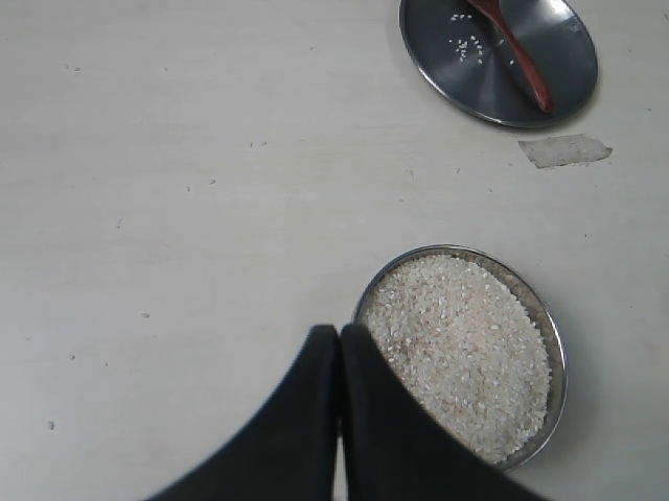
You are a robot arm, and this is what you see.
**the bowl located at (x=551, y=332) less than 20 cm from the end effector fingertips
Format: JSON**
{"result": false}

